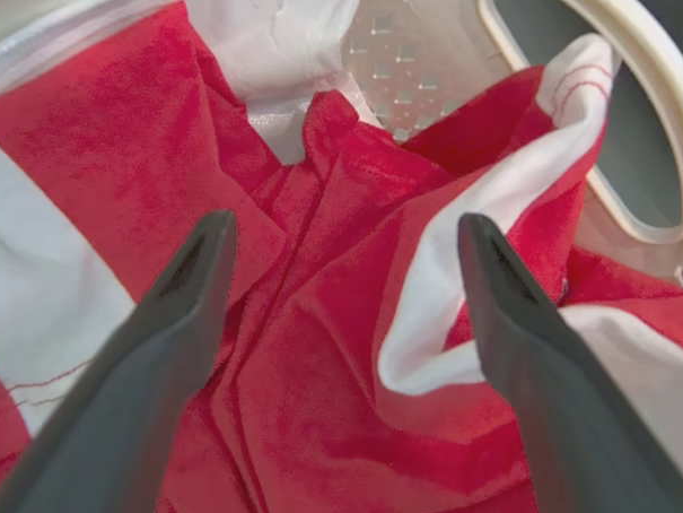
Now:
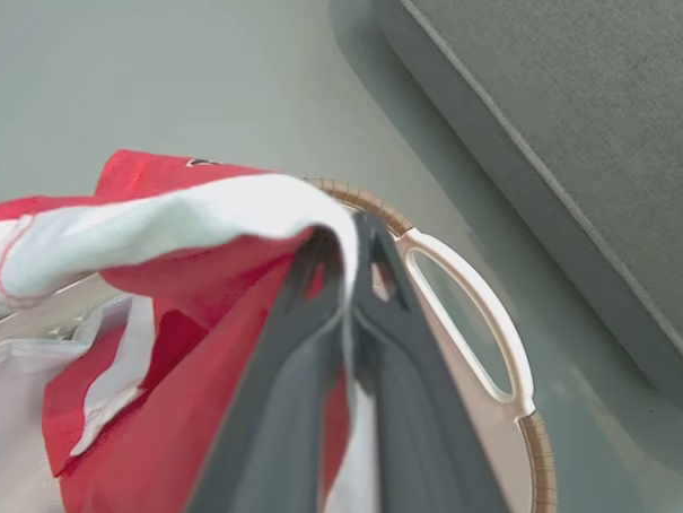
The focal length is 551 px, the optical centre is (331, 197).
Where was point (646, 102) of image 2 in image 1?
out of view
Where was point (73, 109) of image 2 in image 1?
out of view
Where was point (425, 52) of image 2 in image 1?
out of view
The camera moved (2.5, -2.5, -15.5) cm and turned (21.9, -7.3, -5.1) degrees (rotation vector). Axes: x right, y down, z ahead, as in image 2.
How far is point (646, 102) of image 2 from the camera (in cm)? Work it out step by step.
Match in image 1: out of view, so can't triangulate
Depth ~ 34.2 cm
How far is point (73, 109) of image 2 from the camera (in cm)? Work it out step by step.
Match in image 1: out of view, so can't triangulate
Depth ~ 43.5 cm
